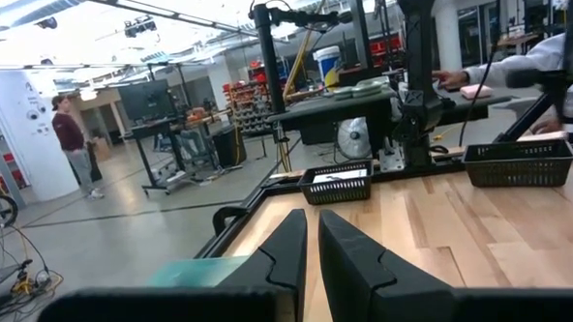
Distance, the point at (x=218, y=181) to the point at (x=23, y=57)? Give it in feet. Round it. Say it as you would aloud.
Eleven feet
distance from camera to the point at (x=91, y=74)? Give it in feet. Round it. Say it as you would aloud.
Sixteen feet
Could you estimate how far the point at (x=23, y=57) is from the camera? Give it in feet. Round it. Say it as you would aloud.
Fourteen feet
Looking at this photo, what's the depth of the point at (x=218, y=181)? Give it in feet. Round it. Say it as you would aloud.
Thirteen feet
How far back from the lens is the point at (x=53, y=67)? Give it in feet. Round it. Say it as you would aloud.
Fifteen feet
